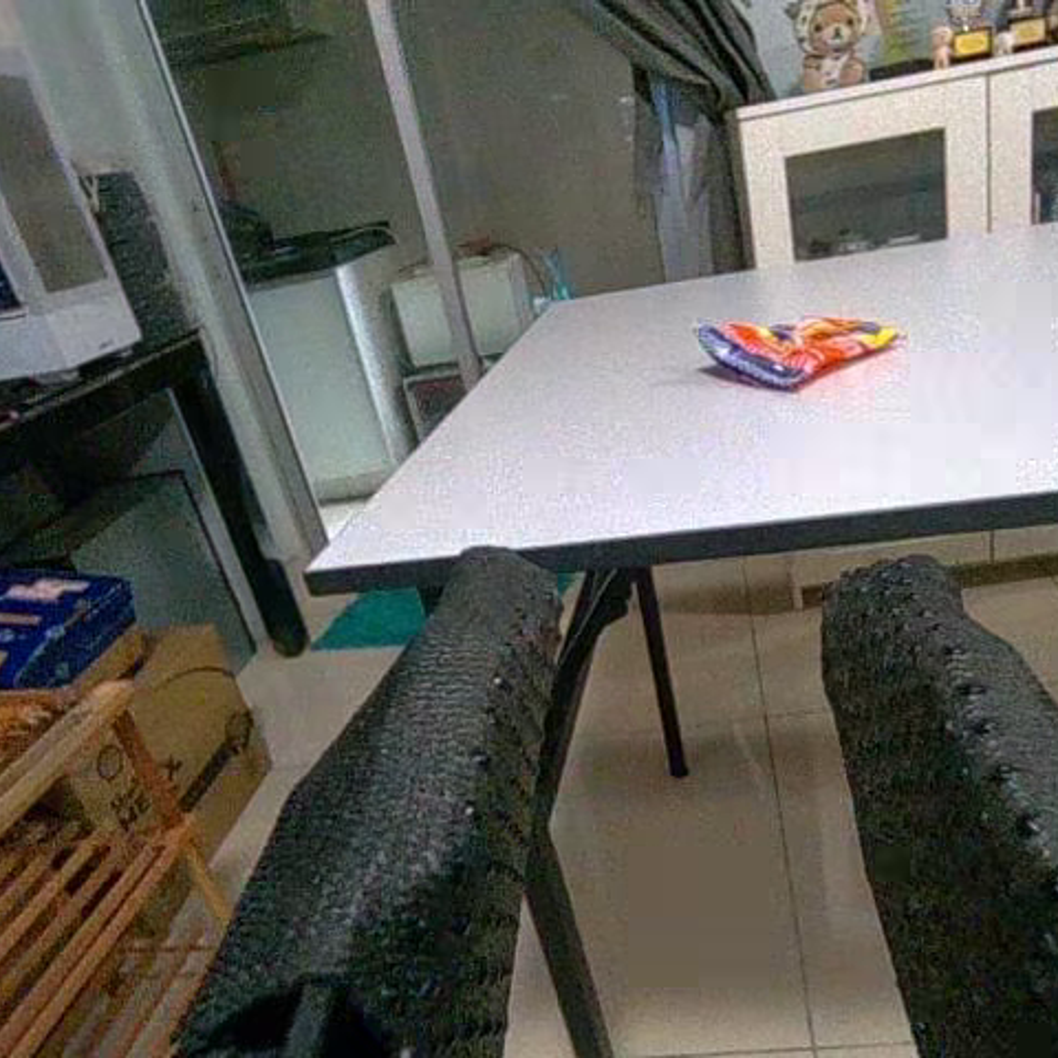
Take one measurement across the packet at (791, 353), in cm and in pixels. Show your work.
True size ≈ 13.0 cm
Opposite edges: (709, 358), (888, 349)
Size in the image = √((888 − 709)² + (358 − 349)²) = 179 px
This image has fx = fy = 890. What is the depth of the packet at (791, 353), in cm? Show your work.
Depth = focal length × true size ÷ size in the image = 890 × 13.0 ÷ 179 = 64.6 cm
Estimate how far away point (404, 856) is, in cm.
5.9
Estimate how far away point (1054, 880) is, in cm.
5.8
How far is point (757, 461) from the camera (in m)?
0.509
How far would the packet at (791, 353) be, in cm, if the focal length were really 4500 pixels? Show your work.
Depth = focal length × true size ÷ size in the image = 4500 × 13.0 ÷ 179 = 326.8 cm
